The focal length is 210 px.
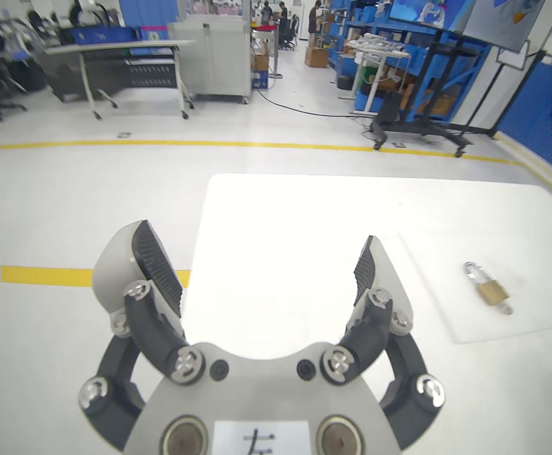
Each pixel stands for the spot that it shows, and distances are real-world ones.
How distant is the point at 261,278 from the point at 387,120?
262.1 centimetres

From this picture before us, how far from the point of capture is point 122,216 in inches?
55.47

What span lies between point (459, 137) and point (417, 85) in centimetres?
84.0

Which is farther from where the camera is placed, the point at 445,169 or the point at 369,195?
the point at 445,169

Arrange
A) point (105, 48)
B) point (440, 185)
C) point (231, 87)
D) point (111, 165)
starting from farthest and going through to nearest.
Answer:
point (231, 87)
point (105, 48)
point (111, 165)
point (440, 185)

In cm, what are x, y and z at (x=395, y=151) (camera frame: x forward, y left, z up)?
(222.1, -139.8, 85.4)

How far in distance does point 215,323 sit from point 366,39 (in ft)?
12.12

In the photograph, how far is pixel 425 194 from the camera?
18.21 inches

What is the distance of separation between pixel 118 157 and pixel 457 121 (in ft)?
13.65

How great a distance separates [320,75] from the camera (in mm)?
4450

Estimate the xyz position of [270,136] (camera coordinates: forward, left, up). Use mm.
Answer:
(2294, -18, 1032)

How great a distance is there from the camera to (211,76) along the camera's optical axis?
2.78m

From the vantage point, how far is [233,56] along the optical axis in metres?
2.62

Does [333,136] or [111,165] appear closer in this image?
[111,165]

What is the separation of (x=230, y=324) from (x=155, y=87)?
3253 millimetres

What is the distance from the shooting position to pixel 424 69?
6.111 ft

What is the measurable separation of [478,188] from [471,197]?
0.07 m

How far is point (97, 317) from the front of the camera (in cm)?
96.7

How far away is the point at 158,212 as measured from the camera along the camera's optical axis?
1.45 metres

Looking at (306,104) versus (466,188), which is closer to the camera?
(466,188)

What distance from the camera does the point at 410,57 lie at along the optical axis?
2270 mm

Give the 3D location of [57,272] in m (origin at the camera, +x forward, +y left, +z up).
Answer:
(1.099, 1.201, -0.253)

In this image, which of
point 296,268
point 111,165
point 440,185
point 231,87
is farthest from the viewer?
point 231,87
